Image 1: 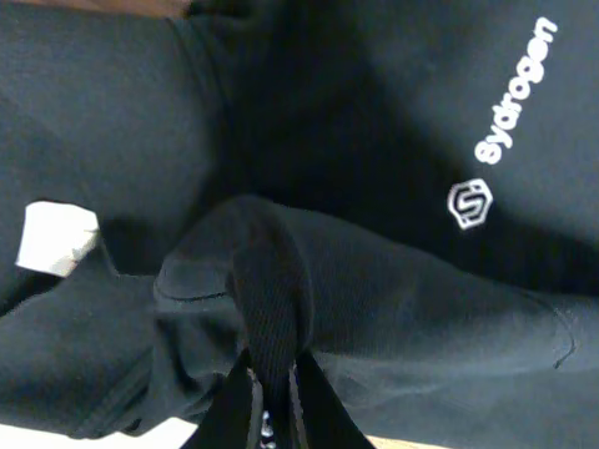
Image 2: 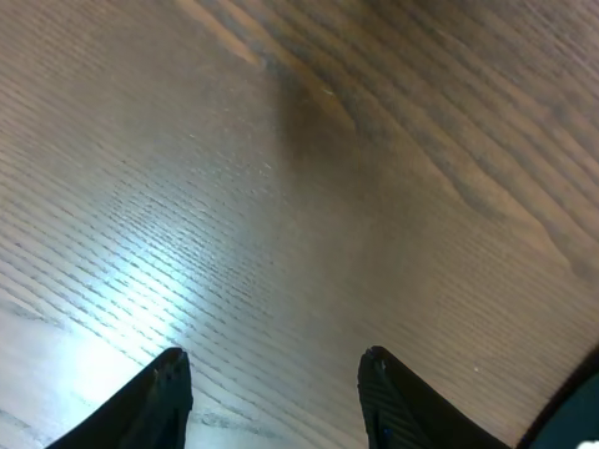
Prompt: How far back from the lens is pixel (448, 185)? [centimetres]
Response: 23.8 cm.

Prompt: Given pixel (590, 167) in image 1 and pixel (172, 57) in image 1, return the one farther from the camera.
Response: Pixel (590, 167) in image 1.

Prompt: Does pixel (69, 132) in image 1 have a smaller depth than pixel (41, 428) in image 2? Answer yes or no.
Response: Yes.

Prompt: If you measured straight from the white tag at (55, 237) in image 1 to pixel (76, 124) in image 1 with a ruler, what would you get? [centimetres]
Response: 4.8 cm.

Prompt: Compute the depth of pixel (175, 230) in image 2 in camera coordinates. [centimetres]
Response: 22.2 cm.

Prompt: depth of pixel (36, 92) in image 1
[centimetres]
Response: 13.6 cm.

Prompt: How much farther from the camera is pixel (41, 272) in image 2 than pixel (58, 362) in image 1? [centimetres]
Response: 5.0 cm.

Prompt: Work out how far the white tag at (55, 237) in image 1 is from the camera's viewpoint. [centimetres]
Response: 15.9 cm.

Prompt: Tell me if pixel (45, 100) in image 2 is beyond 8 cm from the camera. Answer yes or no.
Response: Yes.

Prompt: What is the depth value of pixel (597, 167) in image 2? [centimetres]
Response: 24.9 cm.

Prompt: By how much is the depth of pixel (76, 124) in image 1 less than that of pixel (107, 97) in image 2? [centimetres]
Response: 6.2 cm.

